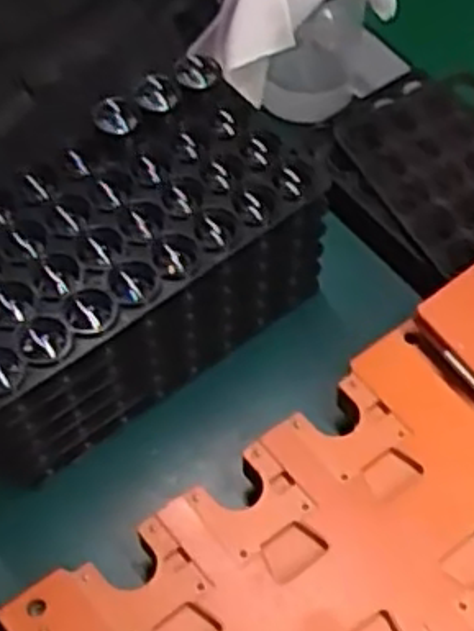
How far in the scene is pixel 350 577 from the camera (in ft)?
1.332

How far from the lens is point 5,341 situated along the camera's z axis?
411 millimetres

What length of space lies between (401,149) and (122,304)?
7.81 inches

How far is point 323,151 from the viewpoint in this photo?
0.545 meters

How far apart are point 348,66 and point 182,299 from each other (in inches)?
10.09

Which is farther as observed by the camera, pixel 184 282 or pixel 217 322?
pixel 217 322

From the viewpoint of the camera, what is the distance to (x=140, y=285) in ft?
1.404

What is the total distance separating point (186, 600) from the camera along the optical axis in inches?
15.78

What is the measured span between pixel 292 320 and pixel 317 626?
0.180 m

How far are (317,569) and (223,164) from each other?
193mm

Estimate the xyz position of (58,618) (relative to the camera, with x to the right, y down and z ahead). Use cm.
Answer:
(-7.6, 12.9, 39.6)

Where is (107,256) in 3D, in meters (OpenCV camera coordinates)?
(-0.057, -0.025, 0.432)

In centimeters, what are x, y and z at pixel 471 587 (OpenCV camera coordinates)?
(10.5, 12.1, 40.4)

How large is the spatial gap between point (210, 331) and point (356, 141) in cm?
14.5

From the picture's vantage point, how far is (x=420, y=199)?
20.37 inches

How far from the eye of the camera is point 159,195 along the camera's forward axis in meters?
0.448

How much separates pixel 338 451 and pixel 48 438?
5.32 inches

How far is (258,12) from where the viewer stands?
0.515 meters

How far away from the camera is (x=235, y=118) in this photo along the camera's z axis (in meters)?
0.476
